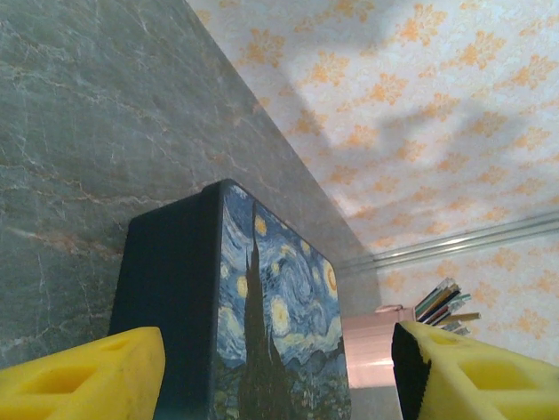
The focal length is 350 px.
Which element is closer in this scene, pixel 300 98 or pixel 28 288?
pixel 28 288

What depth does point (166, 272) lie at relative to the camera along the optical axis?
7.16 inches

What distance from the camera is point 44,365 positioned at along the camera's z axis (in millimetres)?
71

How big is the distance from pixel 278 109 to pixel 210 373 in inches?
17.64

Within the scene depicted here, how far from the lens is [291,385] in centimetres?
19.7

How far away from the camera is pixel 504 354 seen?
71 mm

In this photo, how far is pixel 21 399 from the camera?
59mm

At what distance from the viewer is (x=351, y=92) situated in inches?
20.12

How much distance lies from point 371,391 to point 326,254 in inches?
9.25

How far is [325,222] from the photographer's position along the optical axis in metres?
0.603

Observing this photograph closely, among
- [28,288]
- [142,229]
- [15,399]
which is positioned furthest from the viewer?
[142,229]

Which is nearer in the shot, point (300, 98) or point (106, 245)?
point (106, 245)

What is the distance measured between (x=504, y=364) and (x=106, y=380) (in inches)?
3.04

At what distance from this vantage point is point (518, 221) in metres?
0.782

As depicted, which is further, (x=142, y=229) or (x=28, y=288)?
(x=142, y=229)

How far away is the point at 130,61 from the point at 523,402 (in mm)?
298

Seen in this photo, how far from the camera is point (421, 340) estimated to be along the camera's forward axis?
0.254 feet

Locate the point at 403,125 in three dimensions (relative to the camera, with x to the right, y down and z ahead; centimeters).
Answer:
(20.0, -13.6, 56.5)

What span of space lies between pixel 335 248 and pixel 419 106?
26.4cm

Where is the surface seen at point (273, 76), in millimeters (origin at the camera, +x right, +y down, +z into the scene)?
(-9, -186, 488)

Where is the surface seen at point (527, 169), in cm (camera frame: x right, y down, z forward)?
(46.4, -7.6, 65.2)

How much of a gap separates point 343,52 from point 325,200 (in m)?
0.261

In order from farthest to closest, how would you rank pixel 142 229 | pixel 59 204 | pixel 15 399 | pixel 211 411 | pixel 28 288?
pixel 142 229 → pixel 59 204 → pixel 28 288 → pixel 211 411 → pixel 15 399
